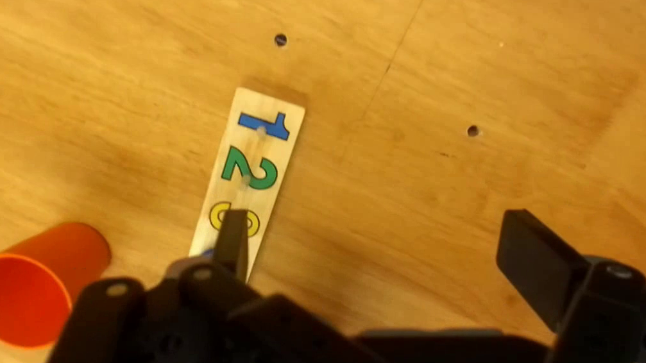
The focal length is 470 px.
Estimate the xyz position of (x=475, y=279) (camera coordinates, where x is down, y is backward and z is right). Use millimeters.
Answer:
(81, -399, 125)

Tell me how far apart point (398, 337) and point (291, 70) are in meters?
0.288

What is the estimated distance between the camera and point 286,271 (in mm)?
402

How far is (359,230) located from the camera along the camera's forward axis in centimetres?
38.9

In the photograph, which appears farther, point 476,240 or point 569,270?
point 476,240

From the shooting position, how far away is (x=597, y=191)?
37.8 centimetres

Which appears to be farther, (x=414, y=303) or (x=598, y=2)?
(x=414, y=303)

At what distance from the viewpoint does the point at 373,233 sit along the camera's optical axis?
39.0 cm

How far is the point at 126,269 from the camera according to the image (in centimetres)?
40.2

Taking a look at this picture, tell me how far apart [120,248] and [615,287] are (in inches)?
14.69

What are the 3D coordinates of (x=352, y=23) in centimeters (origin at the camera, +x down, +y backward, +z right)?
(-11.7, -34.7, 2.1)

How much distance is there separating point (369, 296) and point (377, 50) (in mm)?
203

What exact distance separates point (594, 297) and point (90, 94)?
360 millimetres

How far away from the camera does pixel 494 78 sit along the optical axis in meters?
0.357

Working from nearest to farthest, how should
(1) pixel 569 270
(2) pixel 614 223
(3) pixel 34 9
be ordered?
(1) pixel 569 270 → (3) pixel 34 9 → (2) pixel 614 223

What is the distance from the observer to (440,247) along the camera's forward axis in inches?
15.44

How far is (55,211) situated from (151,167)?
96 millimetres

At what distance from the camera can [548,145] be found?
368 mm

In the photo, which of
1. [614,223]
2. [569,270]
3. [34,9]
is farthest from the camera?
[614,223]

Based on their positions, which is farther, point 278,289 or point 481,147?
point 278,289

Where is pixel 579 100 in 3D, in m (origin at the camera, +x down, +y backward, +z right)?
(-0.060, -0.358, 0.188)

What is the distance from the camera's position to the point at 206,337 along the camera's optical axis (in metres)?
0.114

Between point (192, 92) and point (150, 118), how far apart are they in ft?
0.131
